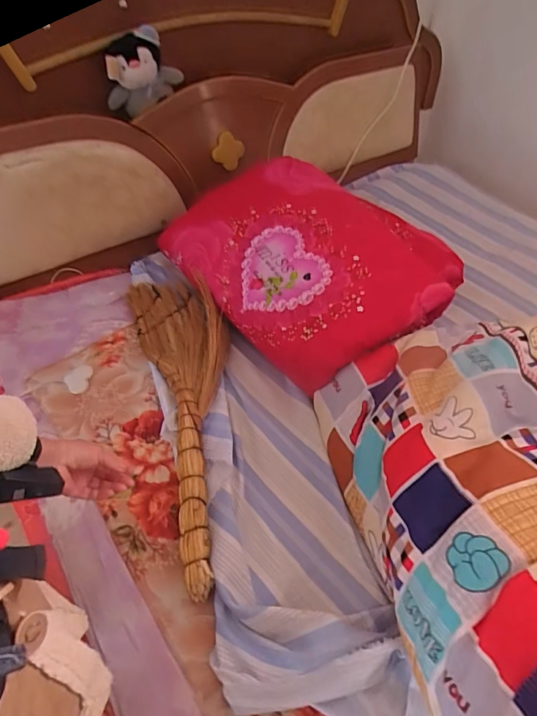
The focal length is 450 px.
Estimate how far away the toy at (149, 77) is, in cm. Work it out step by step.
Edge pixels: (109, 109), (177, 68)
Physical size ≈ 18.5 cm
Apparent size = √((177 − 109)² + (109 − 68)²) = 79 px
Distance from the camera = focal length × physical size / apparent size = 450 × 18.5 / 79 = 105.4 cm
